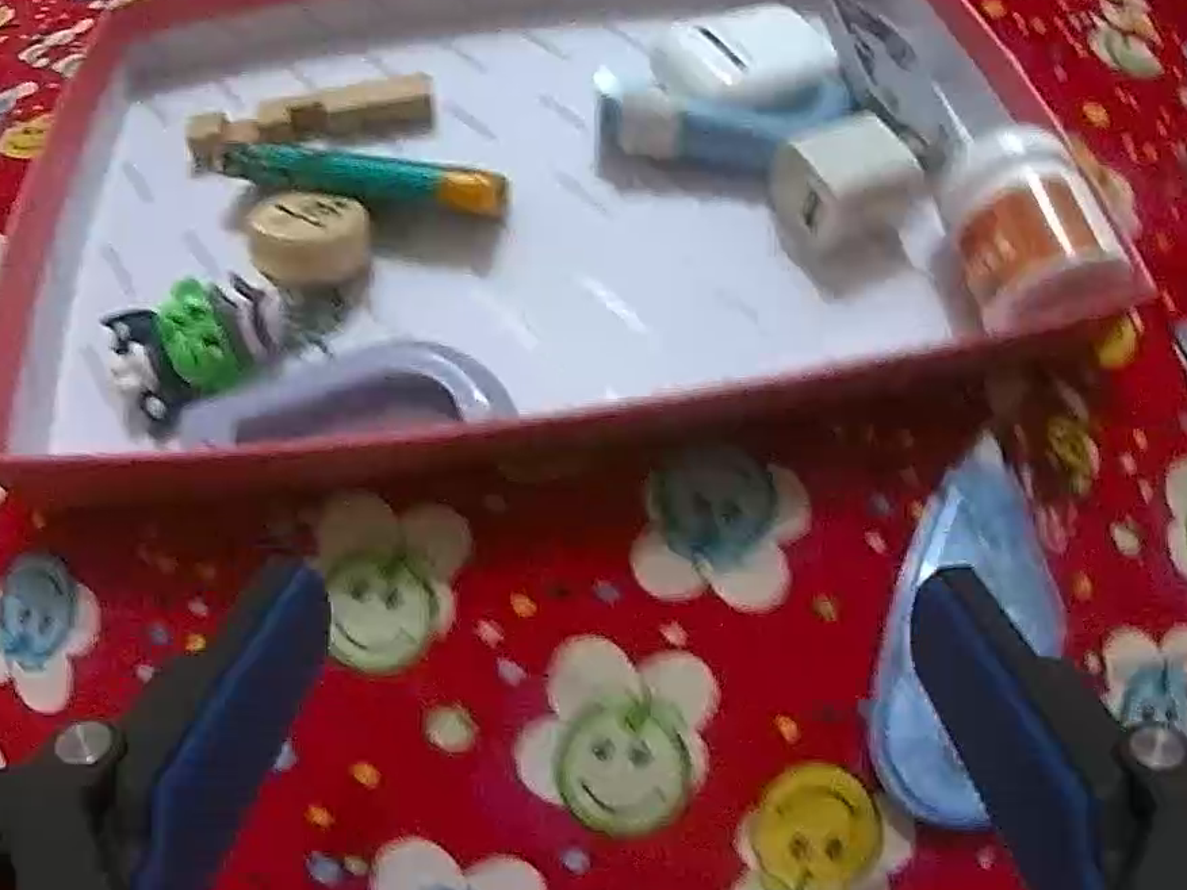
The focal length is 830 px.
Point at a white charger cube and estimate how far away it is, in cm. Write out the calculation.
Location: (849, 181)
Opposite edges: (826, 125), (864, 237)
Apparent size = sqrt((864 - 826)^2 + (237 - 125)^2) = 118 px
Physical size ≈ 3.0 cm
Distance = focal length * physical size / apparent size = 830 * 3.0 / 118 = 21.1 cm
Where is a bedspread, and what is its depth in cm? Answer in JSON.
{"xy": [570, 860], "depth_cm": 13.3}
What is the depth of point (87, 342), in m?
0.190
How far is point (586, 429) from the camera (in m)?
0.160
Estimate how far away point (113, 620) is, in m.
0.153
